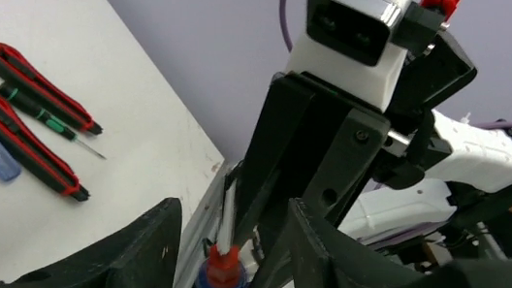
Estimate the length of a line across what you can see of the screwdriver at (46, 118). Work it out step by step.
True size ≈ 14.3 cm
Opposite edges: (0, 86), (104, 159)
Size in the image = sqrt((104 - 0)^2 + (159 - 86)^2) = 127 px
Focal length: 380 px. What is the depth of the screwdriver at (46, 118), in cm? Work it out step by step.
Depth = focal length * true size / size in the image = 380 * 14.3 / 127 = 42.8 cm
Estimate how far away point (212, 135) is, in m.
0.81
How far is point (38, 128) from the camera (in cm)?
42.9
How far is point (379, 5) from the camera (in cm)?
15.7
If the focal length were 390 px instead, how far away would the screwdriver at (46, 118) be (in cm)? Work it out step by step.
Depth = focal length * true size / size in the image = 390 * 14.3 / 127 = 43.9 cm
